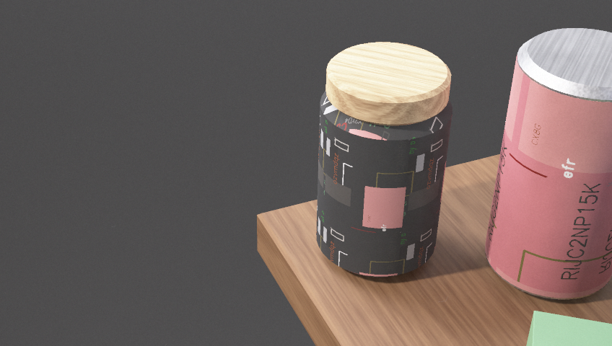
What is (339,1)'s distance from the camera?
231.9 centimetres

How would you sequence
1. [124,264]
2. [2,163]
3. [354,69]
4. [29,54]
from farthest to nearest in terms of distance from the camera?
[29,54], [2,163], [124,264], [354,69]

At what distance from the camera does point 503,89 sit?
1.951 meters

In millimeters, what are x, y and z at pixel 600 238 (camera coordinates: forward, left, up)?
(426, -140, -31)

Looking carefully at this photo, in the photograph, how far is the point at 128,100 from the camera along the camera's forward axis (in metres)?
1.883

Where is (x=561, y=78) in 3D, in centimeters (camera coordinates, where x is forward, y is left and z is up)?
(38.7, -11.0, 4.1)

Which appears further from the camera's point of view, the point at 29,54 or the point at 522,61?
the point at 29,54

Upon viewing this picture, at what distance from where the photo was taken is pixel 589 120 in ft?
1.270

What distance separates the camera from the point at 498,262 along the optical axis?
1.497 feet

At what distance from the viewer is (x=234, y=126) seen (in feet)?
5.922

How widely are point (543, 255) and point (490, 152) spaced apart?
1334 mm

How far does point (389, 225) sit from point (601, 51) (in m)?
0.127

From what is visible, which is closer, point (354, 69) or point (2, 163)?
point (354, 69)

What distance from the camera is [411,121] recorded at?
40.7 cm

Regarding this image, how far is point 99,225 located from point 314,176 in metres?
0.400

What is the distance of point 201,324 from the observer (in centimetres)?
134.3

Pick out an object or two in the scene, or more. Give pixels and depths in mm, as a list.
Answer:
- can (556, 169): 406 mm

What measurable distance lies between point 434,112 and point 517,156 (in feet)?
0.150
